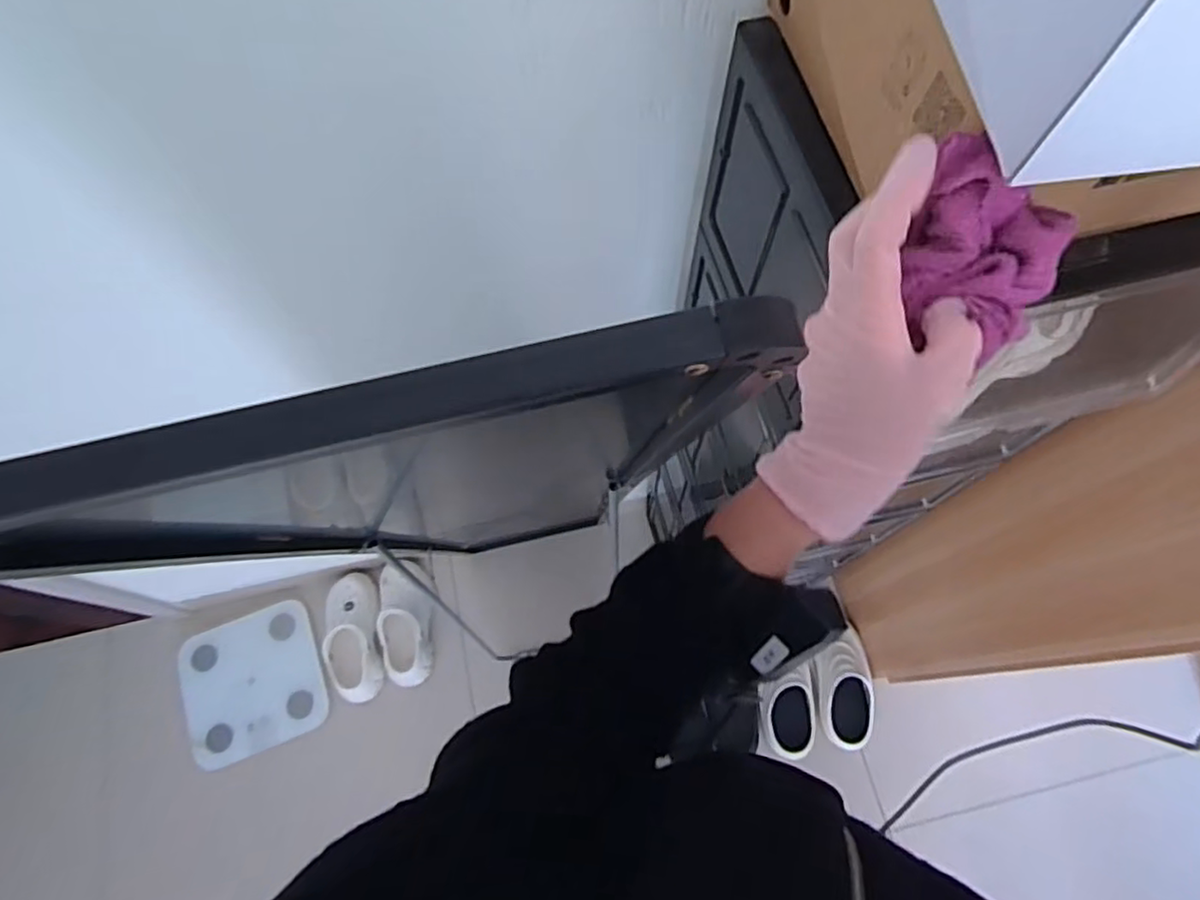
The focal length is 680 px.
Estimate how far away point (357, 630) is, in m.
1.37
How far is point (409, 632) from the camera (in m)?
1.40
